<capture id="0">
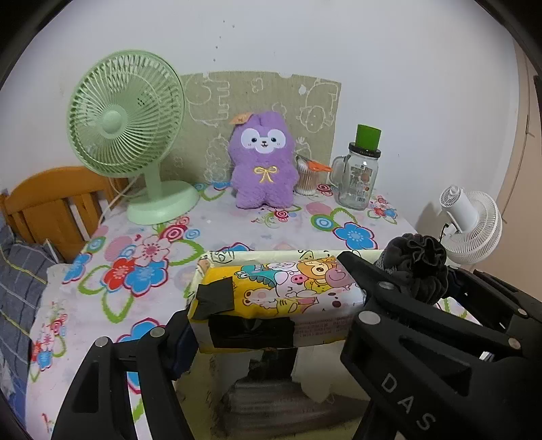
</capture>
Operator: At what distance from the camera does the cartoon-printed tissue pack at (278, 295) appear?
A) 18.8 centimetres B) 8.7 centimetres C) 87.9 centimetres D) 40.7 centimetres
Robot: B
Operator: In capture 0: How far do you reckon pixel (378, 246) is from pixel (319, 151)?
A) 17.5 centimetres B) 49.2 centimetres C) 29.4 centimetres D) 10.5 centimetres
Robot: C
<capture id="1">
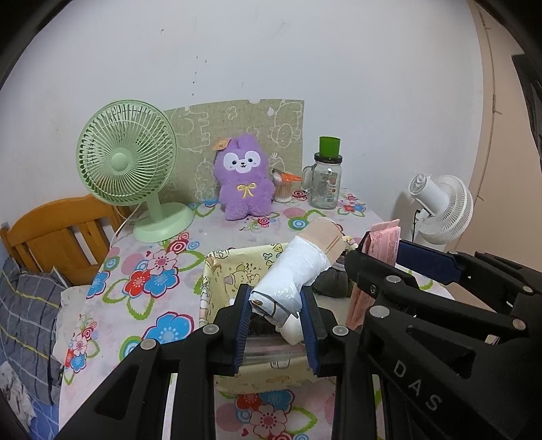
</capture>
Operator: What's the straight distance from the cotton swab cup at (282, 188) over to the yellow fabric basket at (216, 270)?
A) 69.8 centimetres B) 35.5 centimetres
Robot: B
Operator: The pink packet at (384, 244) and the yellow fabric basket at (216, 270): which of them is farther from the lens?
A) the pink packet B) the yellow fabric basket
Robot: B
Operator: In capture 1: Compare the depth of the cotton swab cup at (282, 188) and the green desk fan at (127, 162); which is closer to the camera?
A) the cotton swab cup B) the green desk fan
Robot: B
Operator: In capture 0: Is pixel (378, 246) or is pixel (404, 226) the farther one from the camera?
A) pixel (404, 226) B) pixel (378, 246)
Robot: A
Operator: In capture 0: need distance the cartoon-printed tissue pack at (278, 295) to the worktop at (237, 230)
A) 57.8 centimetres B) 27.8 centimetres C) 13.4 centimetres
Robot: B
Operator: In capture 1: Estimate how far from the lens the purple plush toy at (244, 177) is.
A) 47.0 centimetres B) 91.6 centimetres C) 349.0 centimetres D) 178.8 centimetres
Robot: A
